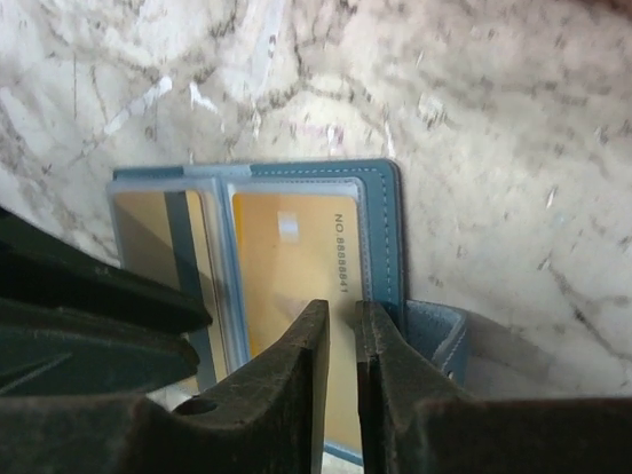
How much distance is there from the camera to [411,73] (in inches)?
5.05

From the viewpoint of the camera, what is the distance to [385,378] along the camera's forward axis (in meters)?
0.085

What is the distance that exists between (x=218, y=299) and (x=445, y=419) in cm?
17.3

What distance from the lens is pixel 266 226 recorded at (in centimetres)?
17.1

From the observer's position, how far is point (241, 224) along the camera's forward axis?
180 millimetres

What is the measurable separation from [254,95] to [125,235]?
10.3 centimetres

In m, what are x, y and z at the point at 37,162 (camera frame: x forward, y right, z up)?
(0.307, -0.162, 0.044)

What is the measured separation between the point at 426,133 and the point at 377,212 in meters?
0.026

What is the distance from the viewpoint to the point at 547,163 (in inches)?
4.29

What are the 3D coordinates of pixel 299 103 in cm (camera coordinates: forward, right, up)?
(15.7, -0.5, 4.2)

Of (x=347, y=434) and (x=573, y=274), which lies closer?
(x=573, y=274)

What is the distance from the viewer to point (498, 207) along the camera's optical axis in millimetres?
120

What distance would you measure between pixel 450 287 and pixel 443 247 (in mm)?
11

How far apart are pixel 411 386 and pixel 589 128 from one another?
0.068m

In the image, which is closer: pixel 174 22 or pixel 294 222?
pixel 294 222

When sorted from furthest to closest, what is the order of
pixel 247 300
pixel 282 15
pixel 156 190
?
1. pixel 156 190
2. pixel 247 300
3. pixel 282 15

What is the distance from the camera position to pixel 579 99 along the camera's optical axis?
0.102 meters

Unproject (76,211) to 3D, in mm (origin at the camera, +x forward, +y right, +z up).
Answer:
(286, -131, 14)

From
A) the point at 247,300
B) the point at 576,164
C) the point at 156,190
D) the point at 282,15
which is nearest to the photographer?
the point at 576,164

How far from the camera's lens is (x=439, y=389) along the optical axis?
0.258 ft

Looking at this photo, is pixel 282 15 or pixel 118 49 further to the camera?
pixel 118 49

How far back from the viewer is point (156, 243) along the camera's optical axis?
0.220 meters

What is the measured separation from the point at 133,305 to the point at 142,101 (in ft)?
0.289
